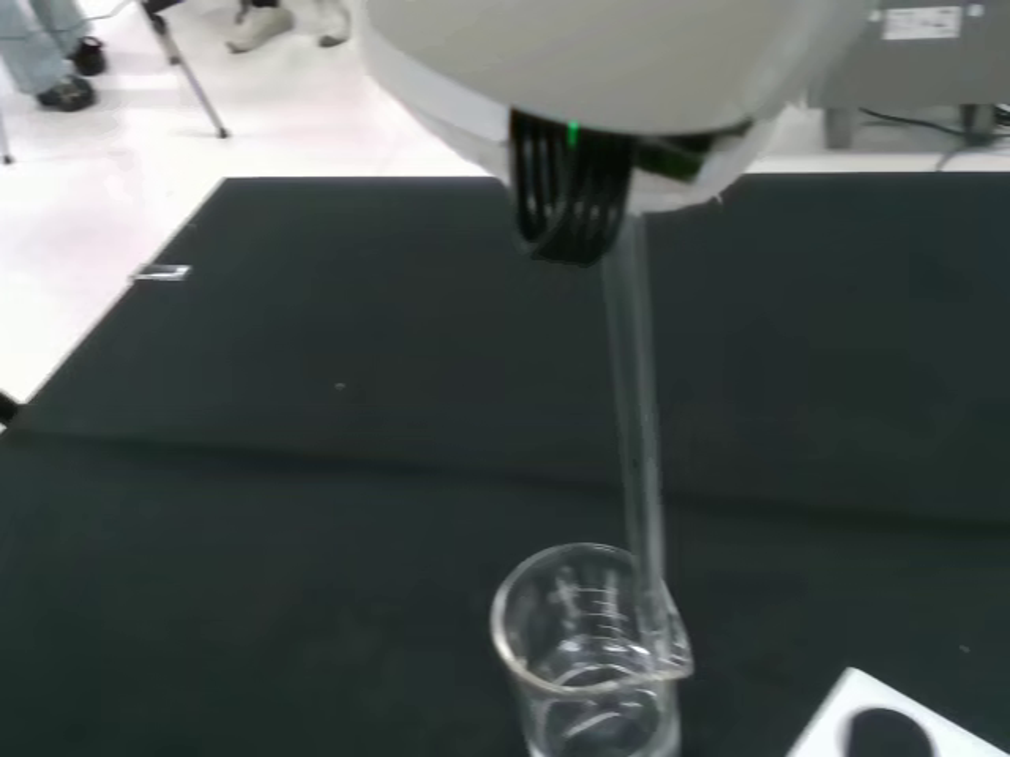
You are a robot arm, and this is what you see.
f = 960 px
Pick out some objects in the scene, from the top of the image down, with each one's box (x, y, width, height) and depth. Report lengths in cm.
1. gray metal box: [808, 0, 202, 117]; 199.5 cm
2. clear glass beaker: [491, 544, 202, 213]; 41.3 cm

